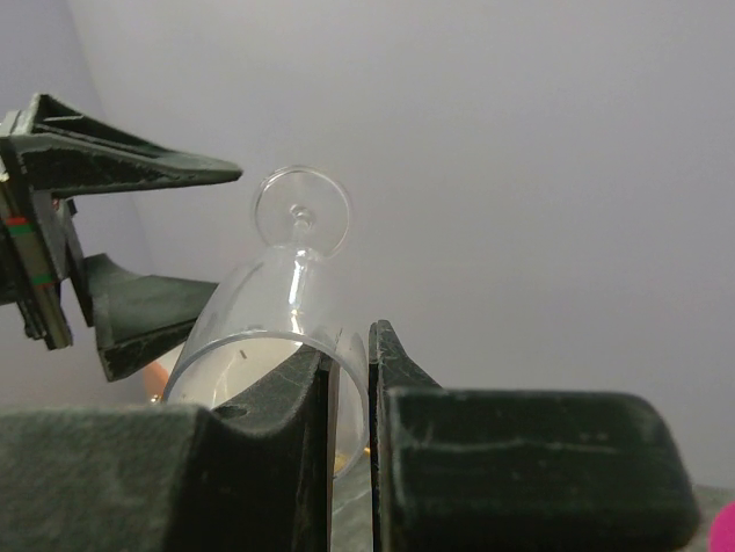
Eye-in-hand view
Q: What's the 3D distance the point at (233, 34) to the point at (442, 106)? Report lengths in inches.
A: 11.5 inches.
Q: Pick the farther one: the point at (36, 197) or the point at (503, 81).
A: The point at (503, 81).
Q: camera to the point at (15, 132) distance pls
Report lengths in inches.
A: 6.9 inches.
